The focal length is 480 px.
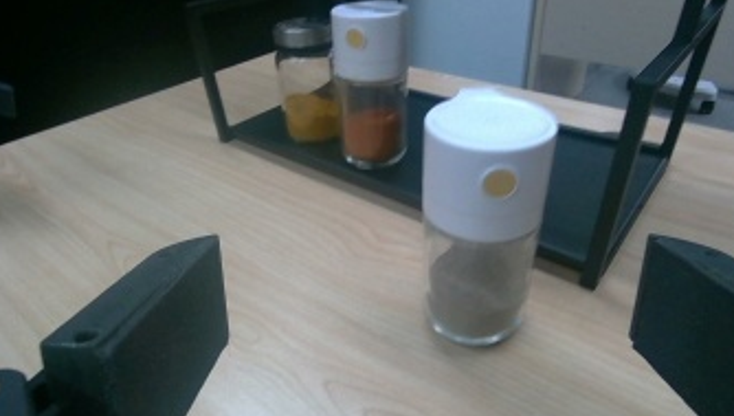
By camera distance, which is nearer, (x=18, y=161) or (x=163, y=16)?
(x=18, y=161)

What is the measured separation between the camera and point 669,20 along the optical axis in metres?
1.439

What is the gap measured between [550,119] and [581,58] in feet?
5.403

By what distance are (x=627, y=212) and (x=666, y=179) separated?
97mm

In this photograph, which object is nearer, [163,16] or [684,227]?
[684,227]

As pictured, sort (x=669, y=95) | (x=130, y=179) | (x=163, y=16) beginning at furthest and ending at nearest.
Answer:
(x=669, y=95) > (x=163, y=16) > (x=130, y=179)

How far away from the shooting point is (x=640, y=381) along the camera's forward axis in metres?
0.249

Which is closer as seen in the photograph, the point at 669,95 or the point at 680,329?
the point at 680,329

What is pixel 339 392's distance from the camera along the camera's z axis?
0.257 metres

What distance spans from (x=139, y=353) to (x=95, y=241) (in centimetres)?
37.8

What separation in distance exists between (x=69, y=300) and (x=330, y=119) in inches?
10.72

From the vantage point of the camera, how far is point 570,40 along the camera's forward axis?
1632 mm

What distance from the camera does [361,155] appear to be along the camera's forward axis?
16.84 inches

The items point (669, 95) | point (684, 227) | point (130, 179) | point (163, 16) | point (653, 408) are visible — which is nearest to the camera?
point (653, 408)

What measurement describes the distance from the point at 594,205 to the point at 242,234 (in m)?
0.285

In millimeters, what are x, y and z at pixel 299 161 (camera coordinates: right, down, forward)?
(-65, -45, 475)

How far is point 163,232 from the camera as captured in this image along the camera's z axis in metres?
0.398

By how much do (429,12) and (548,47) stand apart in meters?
0.479

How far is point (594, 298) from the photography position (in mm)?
304

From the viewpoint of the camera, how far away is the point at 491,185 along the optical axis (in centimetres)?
20.7

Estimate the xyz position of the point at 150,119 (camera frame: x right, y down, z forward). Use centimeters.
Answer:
(-26.8, -10.9, 60.9)

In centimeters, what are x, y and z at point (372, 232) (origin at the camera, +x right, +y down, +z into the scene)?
(0.5, 1.9, 38.0)

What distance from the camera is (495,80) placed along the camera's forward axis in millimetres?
1837
